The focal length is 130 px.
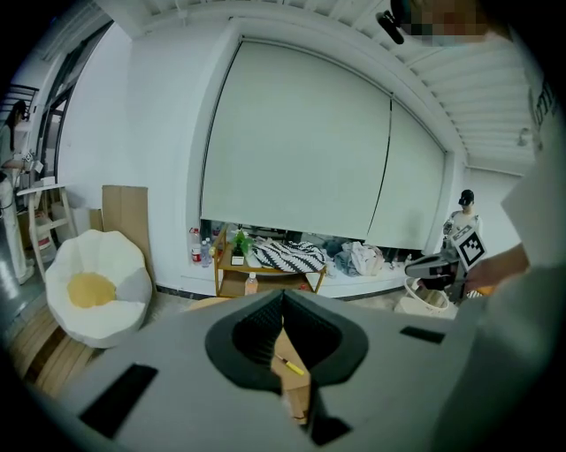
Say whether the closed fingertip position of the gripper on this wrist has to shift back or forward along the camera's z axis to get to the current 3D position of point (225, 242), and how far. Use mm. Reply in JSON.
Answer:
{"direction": "forward", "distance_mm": 797}

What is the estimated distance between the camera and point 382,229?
4.596 ft

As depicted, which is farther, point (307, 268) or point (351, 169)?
point (351, 169)

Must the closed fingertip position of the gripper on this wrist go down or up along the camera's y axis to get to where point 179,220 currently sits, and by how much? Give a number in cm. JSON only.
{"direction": "up", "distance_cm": 10.6}

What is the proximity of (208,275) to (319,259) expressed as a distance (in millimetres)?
906

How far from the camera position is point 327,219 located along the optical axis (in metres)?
1.230

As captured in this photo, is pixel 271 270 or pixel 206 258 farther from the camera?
pixel 206 258

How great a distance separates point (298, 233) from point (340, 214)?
1.514 ft

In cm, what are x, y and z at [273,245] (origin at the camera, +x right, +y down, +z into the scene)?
(-4.9, 12.0, 86.1)

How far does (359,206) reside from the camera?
4.103ft

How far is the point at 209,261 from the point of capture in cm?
103.6

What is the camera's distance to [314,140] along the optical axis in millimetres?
992

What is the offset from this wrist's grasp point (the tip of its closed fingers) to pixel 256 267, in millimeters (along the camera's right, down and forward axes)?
(-146, 170, 599)

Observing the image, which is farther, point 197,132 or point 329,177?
point 329,177

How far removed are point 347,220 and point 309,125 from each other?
951 millimetres

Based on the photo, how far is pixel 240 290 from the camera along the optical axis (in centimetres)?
80.3

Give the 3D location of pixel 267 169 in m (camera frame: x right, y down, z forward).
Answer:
(-0.110, -0.463, 1.016)

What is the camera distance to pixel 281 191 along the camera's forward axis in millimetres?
1083

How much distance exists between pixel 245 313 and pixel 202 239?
1.208 m

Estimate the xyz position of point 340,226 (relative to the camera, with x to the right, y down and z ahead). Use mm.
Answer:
(602, -10, 1280)

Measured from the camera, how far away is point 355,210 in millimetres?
1255

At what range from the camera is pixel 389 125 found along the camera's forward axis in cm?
102.5

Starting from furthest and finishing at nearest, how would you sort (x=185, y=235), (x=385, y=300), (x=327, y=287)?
1. (x=385, y=300)
2. (x=327, y=287)
3. (x=185, y=235)

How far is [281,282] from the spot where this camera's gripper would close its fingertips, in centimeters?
94.6

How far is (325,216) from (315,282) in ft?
2.137

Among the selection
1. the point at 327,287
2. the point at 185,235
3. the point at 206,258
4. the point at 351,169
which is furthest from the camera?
the point at 327,287

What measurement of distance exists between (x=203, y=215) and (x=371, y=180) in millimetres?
1654
